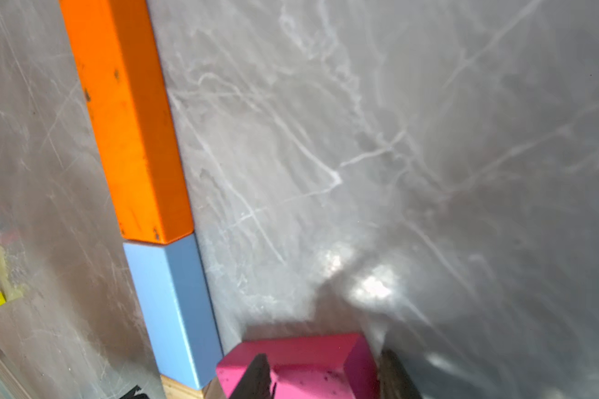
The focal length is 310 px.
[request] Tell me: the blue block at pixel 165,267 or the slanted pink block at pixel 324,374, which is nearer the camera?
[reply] the slanted pink block
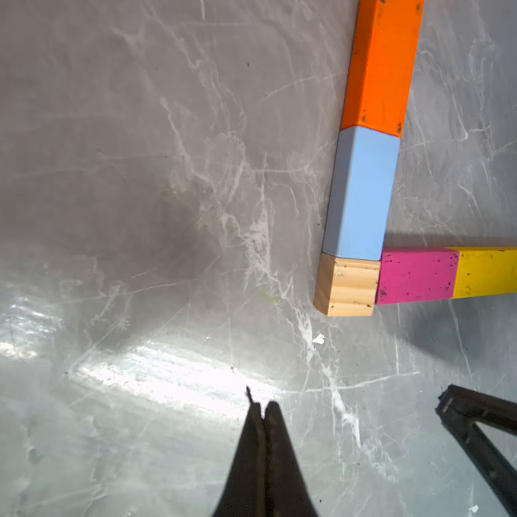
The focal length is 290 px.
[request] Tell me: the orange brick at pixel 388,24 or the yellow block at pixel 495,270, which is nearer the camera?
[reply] the orange brick
